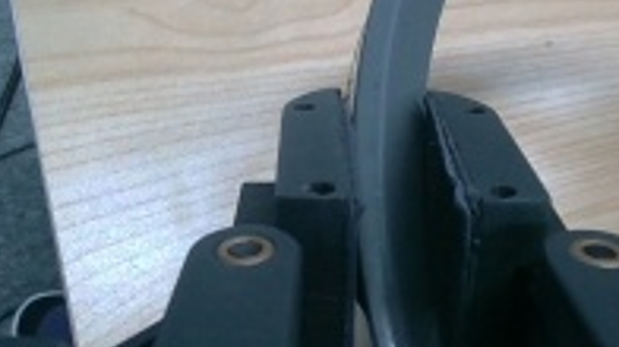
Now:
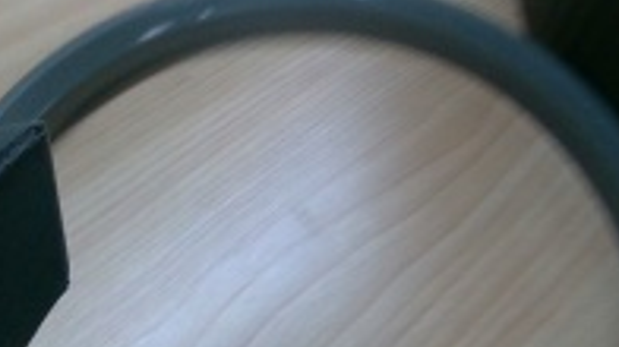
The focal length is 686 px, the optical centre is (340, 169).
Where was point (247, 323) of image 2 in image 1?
hidden
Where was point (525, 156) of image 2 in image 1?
out of view
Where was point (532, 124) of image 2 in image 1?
out of view
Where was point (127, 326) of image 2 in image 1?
hidden
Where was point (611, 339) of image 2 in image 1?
out of view
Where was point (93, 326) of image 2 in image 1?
hidden
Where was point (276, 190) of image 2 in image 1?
[606, 182]
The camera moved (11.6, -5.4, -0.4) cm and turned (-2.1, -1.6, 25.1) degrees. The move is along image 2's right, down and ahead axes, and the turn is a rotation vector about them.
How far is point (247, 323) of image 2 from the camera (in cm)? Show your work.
Same point in image 1: hidden, so can't triangulate
Depth by eye ≈ 22.4 cm
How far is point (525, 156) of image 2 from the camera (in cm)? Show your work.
Same point in image 1: out of view, so can't triangulate
Depth by eye ≈ 26.3 cm
